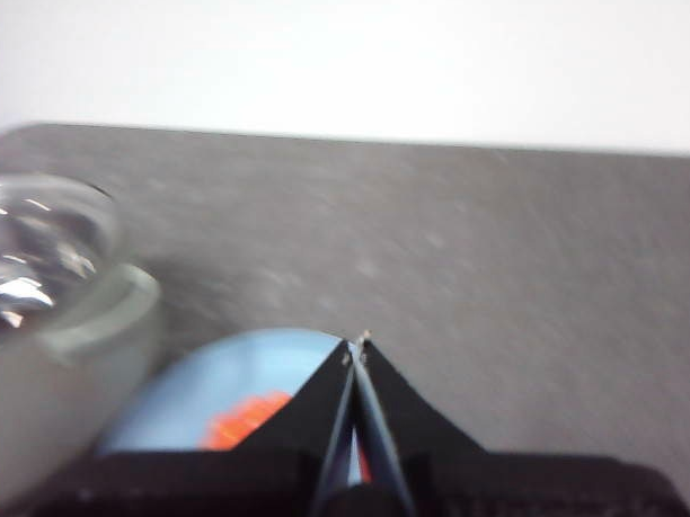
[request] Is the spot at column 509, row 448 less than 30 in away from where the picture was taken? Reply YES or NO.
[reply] YES.
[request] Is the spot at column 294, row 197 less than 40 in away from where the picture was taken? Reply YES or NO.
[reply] YES.
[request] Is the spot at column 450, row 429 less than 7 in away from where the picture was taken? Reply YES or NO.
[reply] YES.
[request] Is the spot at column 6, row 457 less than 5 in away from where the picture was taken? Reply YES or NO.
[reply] NO.
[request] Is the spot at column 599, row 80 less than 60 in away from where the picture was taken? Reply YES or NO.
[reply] YES.
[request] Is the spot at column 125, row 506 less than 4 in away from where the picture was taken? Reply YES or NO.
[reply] YES.
